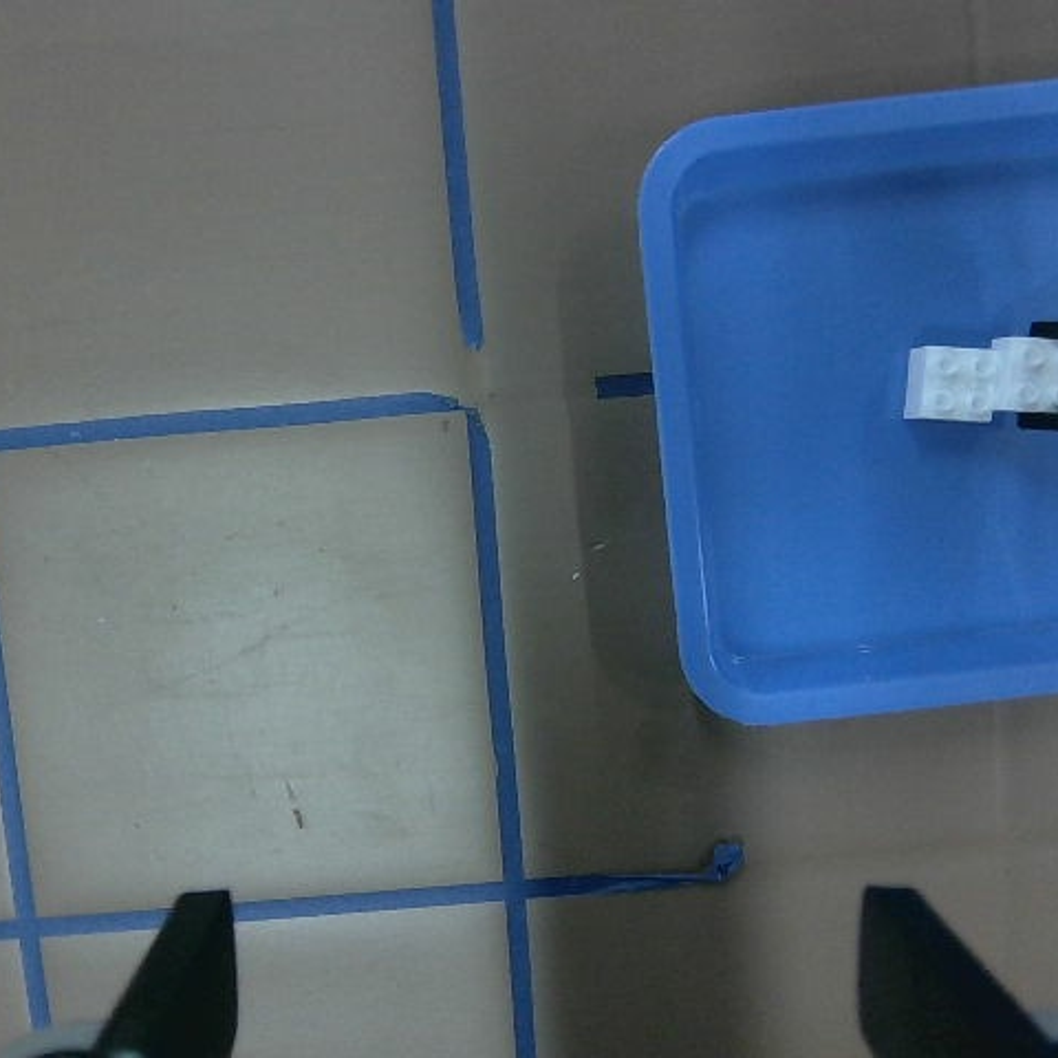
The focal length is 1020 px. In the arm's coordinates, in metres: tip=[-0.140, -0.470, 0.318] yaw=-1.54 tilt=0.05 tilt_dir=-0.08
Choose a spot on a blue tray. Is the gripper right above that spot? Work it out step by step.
Blue tray: pixel (876, 563)
Where the gripper would land: (501, 612)
Gap right in the picture ≈ 0.178 m
Gap up in the picture ≈ 0.020 m
Picture right, in the arm's axes = (cos(yaw), sin(yaw)) = (cos(-1.54), sin(-1.54)) = (0.031, -1.000)
Picture up, in the arm's axes = (-sin(yaw), cos(yaw)) = (1.000, 0.031)
Move = gap right × picture right + gap up × picture up = 0.178 × (0.031, -1.000) + 0.020 × (1.000, 0.031) = (0.026, -0.177) m
Goal = tip + move = (-0.140, -0.470) + (0.026, -0.177) = (-0.114, -0.647) m
Length of the move = √(0.026² + (-0.177)²) = 0.179 m
Lined up (within 0.02 m)? 0.179 ≥ 0.02, so no
